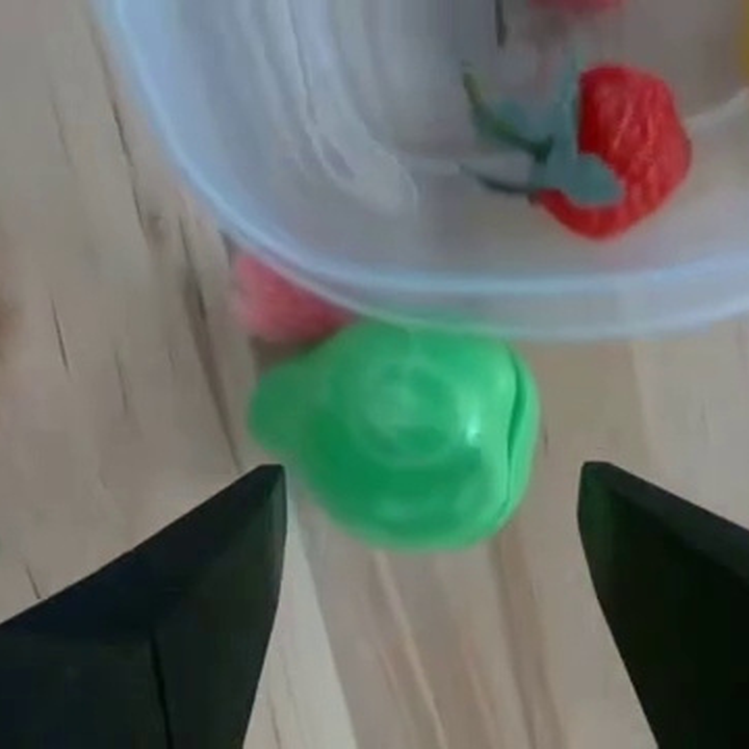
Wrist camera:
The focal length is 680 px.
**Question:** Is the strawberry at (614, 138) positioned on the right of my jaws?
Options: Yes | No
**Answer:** Yes

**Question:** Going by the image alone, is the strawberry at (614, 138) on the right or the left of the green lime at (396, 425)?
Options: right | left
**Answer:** right

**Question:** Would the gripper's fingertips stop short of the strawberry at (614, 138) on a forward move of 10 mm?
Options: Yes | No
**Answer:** Yes

